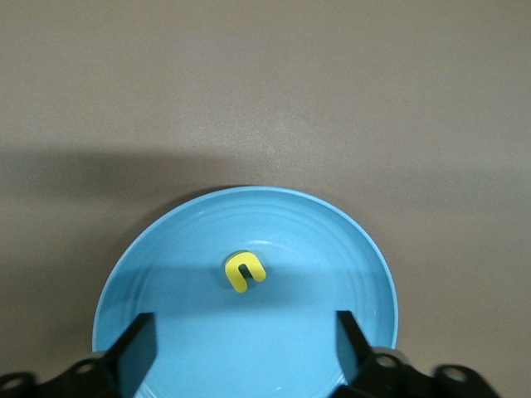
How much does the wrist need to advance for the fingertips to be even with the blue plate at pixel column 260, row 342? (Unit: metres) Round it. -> ~0.06m.
